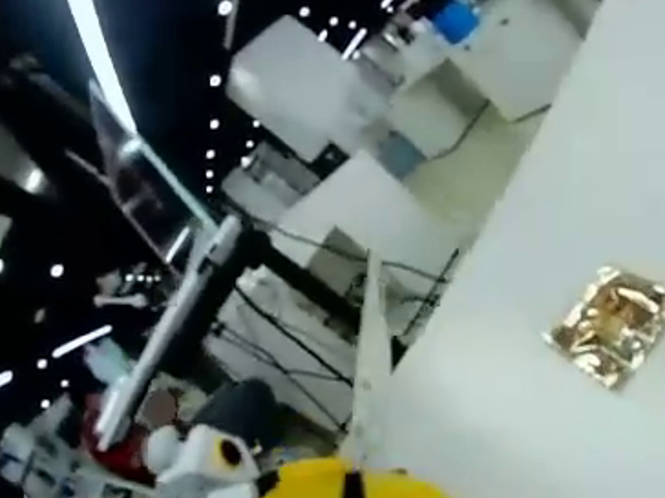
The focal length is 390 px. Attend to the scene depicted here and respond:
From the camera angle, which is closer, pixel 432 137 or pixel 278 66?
pixel 432 137

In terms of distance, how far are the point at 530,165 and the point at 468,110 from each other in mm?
3345

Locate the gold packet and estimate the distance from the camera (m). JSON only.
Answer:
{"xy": [612, 325], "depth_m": 0.159}

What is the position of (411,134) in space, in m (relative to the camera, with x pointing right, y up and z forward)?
(0.729, 1.101, 3.451)

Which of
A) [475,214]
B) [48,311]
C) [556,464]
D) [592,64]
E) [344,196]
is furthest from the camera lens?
[48,311]

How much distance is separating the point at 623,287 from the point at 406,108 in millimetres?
3431

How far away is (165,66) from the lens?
344.0 cm

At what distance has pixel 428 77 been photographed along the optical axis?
3.158 meters

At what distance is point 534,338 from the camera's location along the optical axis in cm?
20.6

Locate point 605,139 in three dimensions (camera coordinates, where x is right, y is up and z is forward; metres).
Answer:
(0.240, 0.109, 0.270)

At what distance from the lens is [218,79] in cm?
454.0

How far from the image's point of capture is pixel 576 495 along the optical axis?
11.3cm

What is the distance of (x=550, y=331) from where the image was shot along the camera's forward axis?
19.8cm

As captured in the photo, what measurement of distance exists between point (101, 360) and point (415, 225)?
165.7 cm

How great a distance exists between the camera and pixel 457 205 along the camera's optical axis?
2.460 meters

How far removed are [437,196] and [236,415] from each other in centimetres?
219.3

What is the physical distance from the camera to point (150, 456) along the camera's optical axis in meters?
0.234

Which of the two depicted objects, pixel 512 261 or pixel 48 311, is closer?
pixel 512 261
